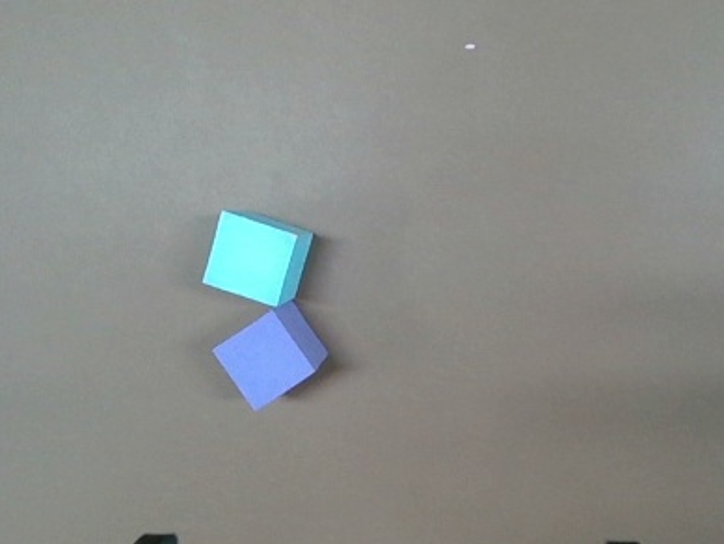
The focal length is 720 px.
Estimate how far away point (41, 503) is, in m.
0.650
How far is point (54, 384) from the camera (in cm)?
63.5
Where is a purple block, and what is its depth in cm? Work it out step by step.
Location: (276, 353)
Opposite edges: (234, 381), (311, 329)
Size in pixels = sqrt((311 - 234)**2 + (381 - 329)**2) = 93 px
Real size ~ 7.5 cm
Depth = focal length * real size / size in pixels = 720 * 7.5 / 93 = 58.1 cm
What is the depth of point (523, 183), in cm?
60.0
